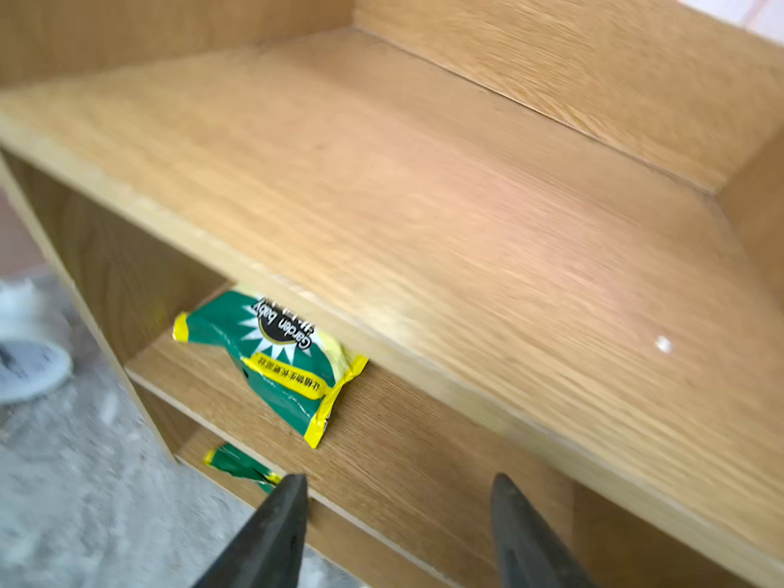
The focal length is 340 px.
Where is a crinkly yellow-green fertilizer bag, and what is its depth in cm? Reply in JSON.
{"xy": [295, 366], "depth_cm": 22.1}
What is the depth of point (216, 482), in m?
0.326
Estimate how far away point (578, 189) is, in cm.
18.5
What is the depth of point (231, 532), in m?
0.318
